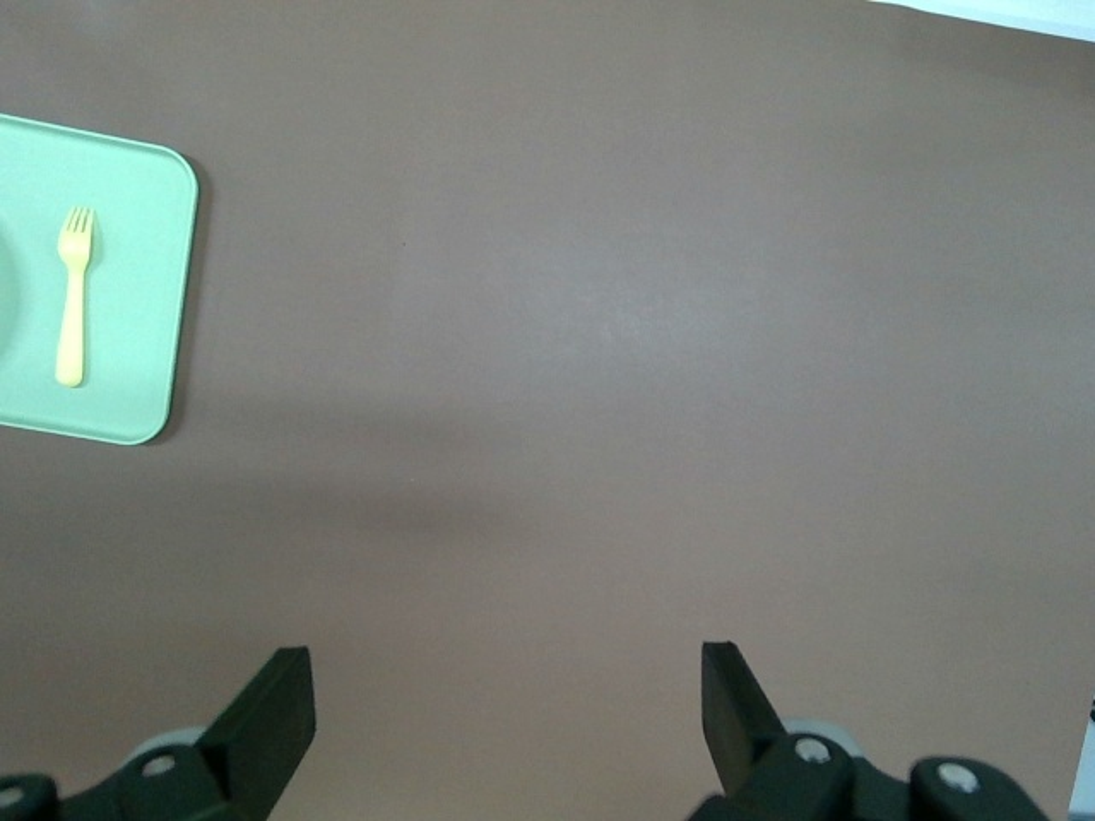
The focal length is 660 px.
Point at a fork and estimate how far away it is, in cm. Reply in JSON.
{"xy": [74, 243], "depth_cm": 57.3}
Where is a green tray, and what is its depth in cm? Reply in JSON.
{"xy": [139, 187], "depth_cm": 57.7}
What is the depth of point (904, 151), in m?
0.614
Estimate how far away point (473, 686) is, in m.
0.642
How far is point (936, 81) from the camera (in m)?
0.609
